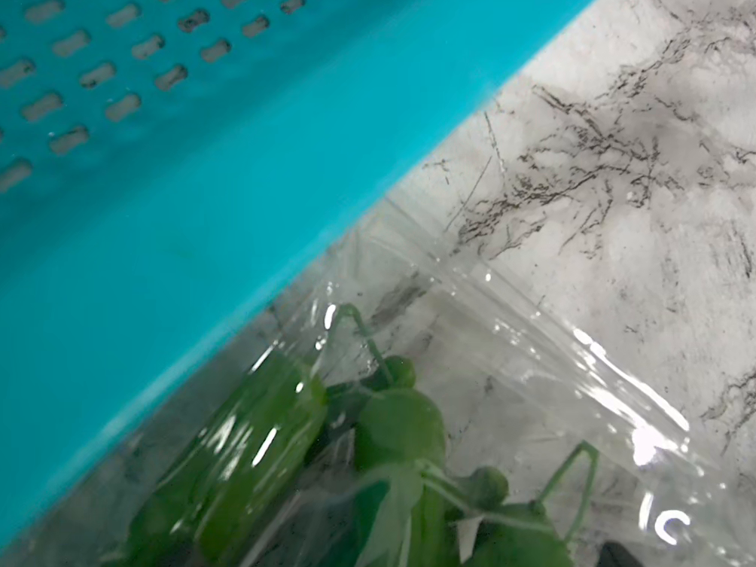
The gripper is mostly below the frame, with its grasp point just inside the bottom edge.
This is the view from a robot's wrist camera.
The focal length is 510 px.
State the gripper-frame displacement from the fingertips to the teal basket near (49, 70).
A: right by 8.0 cm, up by 7.5 cm and forward by 6.6 cm
B: left by 8.0 cm, down by 7.5 cm and forward by 6.6 cm
C: right by 8.0 cm, down by 7.5 cm and forward by 6.6 cm
D: left by 8.0 cm, up by 7.5 cm and forward by 6.6 cm
Answer: D
